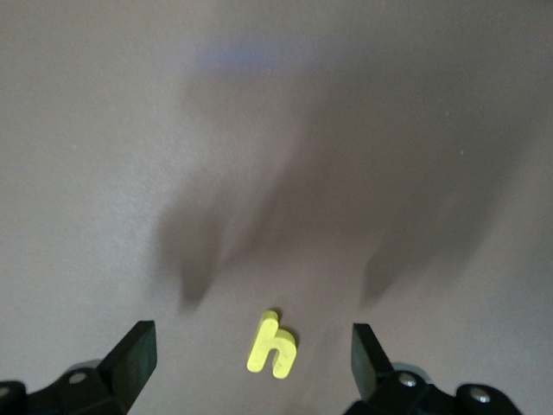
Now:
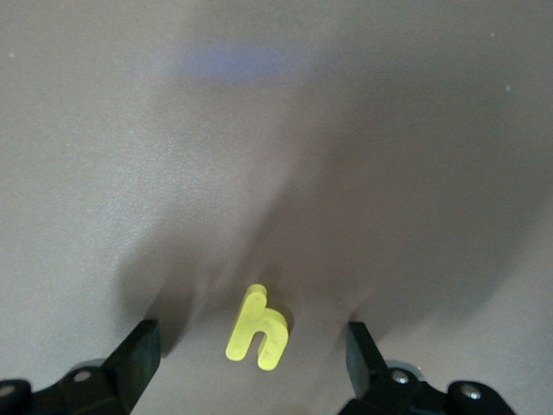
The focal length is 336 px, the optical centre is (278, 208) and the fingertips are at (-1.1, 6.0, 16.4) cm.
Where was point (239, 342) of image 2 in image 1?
[257, 357]
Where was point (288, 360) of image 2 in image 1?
[297, 368]
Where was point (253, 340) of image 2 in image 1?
[268, 355]
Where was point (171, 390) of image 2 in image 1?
[202, 396]
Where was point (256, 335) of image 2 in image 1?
[270, 351]
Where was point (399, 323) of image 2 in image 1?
[394, 325]
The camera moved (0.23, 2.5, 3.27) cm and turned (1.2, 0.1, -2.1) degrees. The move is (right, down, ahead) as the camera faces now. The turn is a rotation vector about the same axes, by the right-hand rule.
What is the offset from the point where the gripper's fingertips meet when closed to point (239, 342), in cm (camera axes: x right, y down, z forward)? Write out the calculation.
In image 1: (257, 357)
Lens distortion: small
Corrected for the turn = (257, 357) rotated by (-1.2, -0.1, 2.1) degrees = (251, 365)
Disparity in y = 365 − 342 = 23 px
Pixels from centre = 365 − 208 = 157 px
Depth = (focal length × move down − pixels from centre × move ahead) / disparity = (336 × 2.5 − 157 × 3.27) / 23 = (840 − 513.39) / 23 = 326.61 / 23 = 14.2 cm
Right of the camera = (x − centre x) × depth / focal length = (239 − 278) × 14.2 / 336 = -1.6 cm
Down from the camera = (y − centre y) × depth / focal length = (342 − 208) × 14.2 / 336 = 5.7 cm
Offset = (right, down, depth) − fingertips = (-1.6, 5.7, 14.2) − (-1.1, 6.0, 16.4) = (-0.5, -0.3, -2.2) cm
Between the fingers? yes
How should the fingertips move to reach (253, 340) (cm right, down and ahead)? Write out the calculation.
In image 1: (268, 355)
Lens distortion: small
Corrected for the turn = (268, 355) rotated by (-1.2, -0.1, 2.1) degrees = (262, 363)
Disparity in y = 363 − 340 = 23 px
Pixels from centre = 363 − 208 = 155 px
Depth = (focal length × move down − pixels from centre × move ahead) / disparity = (336 × 2.5 − 155 × 3.27) / 23 = (840 − 506.85) / 23 = 333.15 / 23 = 14.5 cm
Right of the camera = (x − centre x) × depth / focal length = (253 − 278) × 14.5 / 336 = -1.1 cm
Down from the camera = (y − centre y) × depth / focal length = (340 − 208) × 14.5 / 336 = 5.7 cm
Offset = (right, down, depth) − fingertips = (-1.1, 5.7, 14.5) − (-1.1, 6.0, 16.4) = (0.0, -0.3, -1.9) cm
Between the fingers? yes
